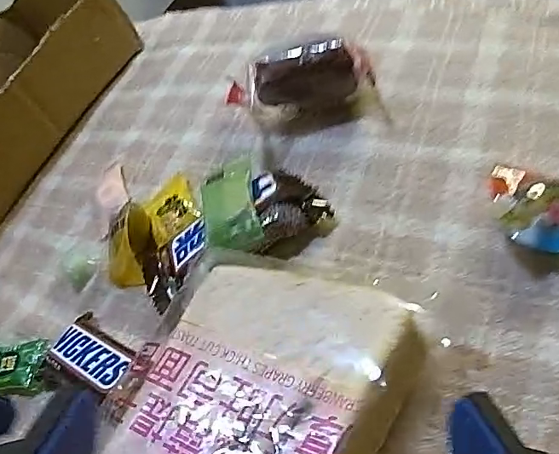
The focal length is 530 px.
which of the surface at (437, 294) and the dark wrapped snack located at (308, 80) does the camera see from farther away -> It would be the dark wrapped snack located at (308, 80).
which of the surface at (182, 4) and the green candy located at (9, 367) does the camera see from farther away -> It would be the surface at (182, 4).
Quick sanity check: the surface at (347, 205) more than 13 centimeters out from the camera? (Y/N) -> Y
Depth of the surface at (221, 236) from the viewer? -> It's roughly 0.205 meters from the lens.
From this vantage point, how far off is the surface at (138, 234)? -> It's roughly 0.232 meters from the lens.
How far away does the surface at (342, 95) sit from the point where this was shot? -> It's 0.244 meters away.
